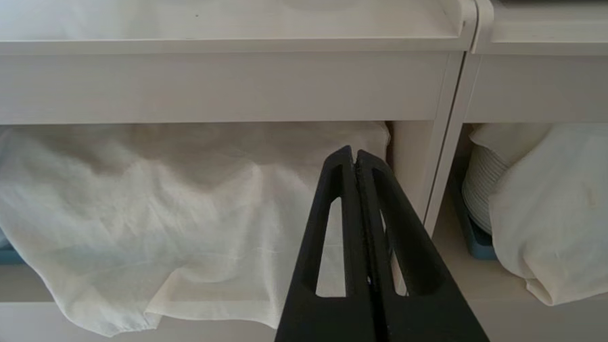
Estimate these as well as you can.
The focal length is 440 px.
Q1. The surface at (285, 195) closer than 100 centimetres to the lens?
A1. yep

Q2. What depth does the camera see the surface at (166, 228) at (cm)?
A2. 75.9 centimetres

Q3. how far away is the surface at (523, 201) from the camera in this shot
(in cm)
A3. 70.5 centimetres

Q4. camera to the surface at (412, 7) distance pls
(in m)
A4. 0.485 metres

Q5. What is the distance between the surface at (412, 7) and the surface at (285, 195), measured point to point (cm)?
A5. 35.6 centimetres

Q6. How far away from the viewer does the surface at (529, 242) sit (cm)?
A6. 76.2 centimetres

